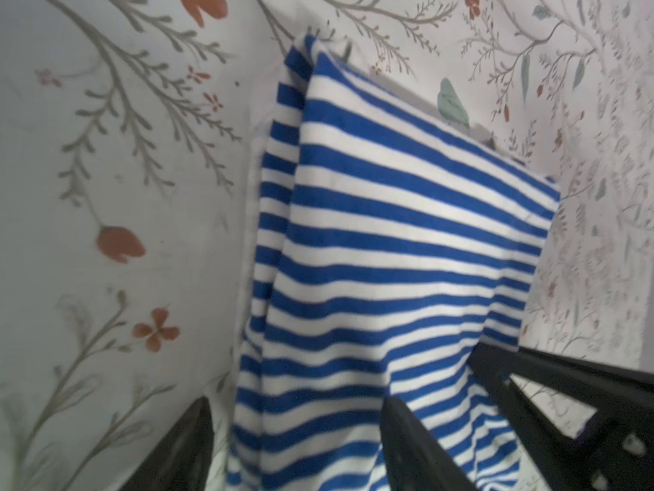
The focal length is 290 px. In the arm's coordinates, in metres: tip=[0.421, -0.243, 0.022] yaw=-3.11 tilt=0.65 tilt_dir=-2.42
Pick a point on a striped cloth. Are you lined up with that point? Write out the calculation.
Striped cloth: pixel (404, 224)
Going straight down, the gripper lands at: (301, 416)
Error right in the picture ≈ 0.040 m
Error up in the picture ≈ 0.058 m
Picture right, in the arm's axes = (cos(yaw), sin(yaw)) = (cos(-3.11), sin(-3.11)) = (-1.000, -0.032)
Picture up, in the arm's axes = (-sin(yaw), cos(yaw)) = (0.032, -1.000)
Move = error right × picture right + error up × picture up = 0.040 × (-1.000, -0.032) + 0.058 × (0.032, -1.000) = (-0.038, -0.059) m
Target = tip + move = (0.421, -0.243) + (-0.038, -0.059) = (0.383, -0.302) m
Length of the move = √((-0.038)² + (-0.059)²) = 0.070 m
Lined up (within 0.02 m)? 0.070 ≥ 0.02, so no
